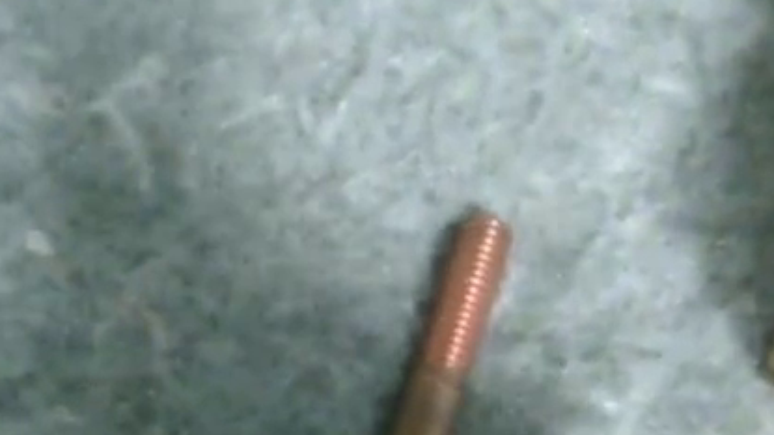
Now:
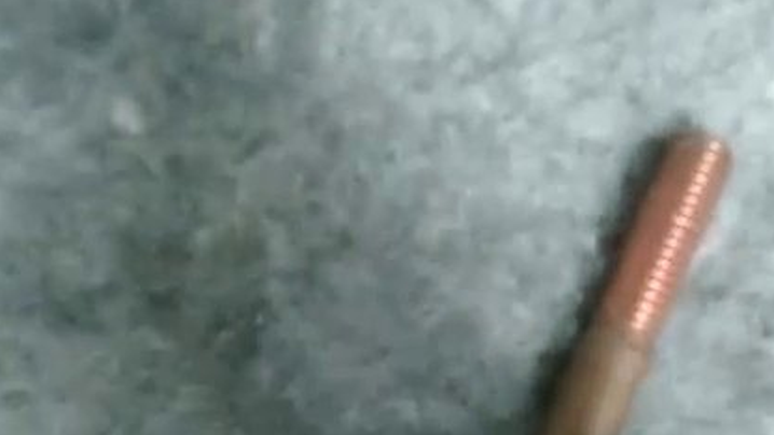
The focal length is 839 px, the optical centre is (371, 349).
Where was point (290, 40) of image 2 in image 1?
[163, 177]
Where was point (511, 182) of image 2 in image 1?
[343, 267]
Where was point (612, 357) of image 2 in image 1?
[435, 394]
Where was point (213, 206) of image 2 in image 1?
[106, 305]
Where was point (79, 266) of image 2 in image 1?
[3, 362]
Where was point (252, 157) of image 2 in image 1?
[138, 267]
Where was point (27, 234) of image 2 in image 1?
out of view
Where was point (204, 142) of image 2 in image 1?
[101, 259]
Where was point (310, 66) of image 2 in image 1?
[180, 195]
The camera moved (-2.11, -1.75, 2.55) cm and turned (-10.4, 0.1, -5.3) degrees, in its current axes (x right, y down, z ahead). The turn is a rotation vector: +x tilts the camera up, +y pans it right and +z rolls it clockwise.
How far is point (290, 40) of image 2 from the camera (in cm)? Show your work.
In image 1: (163, 177)
Lens distortion: small
With the camera's turn undone = (163, 177) rotated by (10.4, -0.1, 5.3) degrees = (174, -10)
Parallax in x = 174 − 290 = -116 px
Pixels from centre = 174 − 371 = -197 px
Depth = (focal length × move right − pixels from centre × move ahead) / parallax = (839 × (-2.11) − (-197) × 2.55) / (-116) = (-1770.29 − (-502.35)) / (-116) = -1267.94 / (-116) = 10.9 cm
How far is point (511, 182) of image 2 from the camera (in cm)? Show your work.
In image 1: (343, 267)
Lens distortion: small
With the camera's turn undone = (343, 267) rotated by (10.4, -0.1, 5.3) degrees = (356, 106)
Parallax in x = 356 − 511 = -155 px
Pixels from centre = 356 − 371 = -15 px
Depth = (focal length × move right − pixels from centre × move ahead) / parallax = (839 × (-2.11) − (-15) × 2.55) / (-155) = (-1770.29 − (-38.25)) / (-155) = -1732.04 / (-155) = 11.2 cm
